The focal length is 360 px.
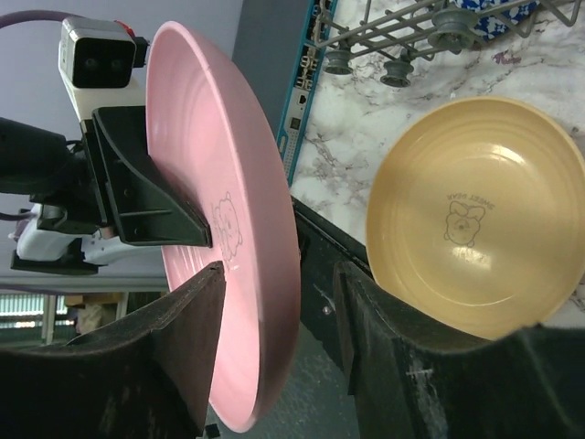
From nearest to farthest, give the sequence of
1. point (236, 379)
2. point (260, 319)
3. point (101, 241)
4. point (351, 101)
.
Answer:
point (260, 319)
point (236, 379)
point (351, 101)
point (101, 241)

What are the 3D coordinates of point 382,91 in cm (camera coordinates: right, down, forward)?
(10.1, -15.1, 41.2)

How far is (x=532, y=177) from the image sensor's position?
0.260 m

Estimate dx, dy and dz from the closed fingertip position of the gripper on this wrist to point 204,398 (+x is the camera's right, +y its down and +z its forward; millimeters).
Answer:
(-24, 37, -34)

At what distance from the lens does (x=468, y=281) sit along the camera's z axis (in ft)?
0.968

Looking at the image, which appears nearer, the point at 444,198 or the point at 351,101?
the point at 444,198

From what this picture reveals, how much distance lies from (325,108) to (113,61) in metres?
0.308

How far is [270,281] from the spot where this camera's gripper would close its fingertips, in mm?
39

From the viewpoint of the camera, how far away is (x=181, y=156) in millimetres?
238

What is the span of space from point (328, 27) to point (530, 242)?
405 mm

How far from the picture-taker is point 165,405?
82mm

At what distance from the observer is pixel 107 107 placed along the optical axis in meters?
0.253

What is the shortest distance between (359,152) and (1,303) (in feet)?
8.668

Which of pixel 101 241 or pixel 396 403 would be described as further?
pixel 101 241

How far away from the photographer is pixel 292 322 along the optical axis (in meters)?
0.121

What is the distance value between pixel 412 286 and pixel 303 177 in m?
0.262

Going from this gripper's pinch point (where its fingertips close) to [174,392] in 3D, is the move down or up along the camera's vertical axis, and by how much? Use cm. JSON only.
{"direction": "down", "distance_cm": 2.3}

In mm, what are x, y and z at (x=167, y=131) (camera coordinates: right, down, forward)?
(-84, -60, 234)

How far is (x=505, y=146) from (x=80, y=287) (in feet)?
2.569

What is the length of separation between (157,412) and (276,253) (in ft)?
0.173

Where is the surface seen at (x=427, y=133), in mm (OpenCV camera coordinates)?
(122, -81, 329)

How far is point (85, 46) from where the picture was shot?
0.239 metres

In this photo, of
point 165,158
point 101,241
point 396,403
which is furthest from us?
point 101,241

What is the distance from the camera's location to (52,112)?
0.640 metres

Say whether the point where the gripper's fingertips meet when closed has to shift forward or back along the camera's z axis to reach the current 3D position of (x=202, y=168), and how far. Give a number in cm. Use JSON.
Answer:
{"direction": "forward", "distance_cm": 7.5}

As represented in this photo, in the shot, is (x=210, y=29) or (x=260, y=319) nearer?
(x=260, y=319)

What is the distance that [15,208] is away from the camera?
0.644 metres
